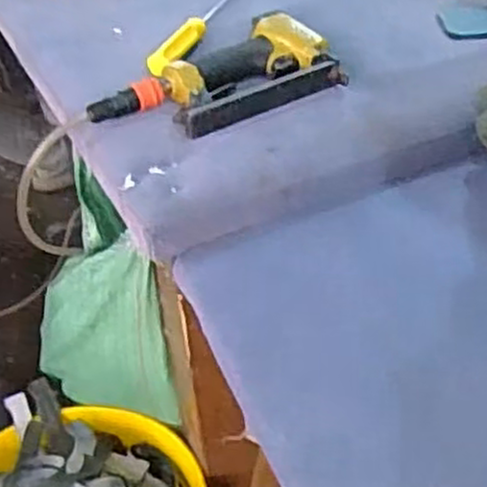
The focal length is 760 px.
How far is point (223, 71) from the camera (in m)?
0.748
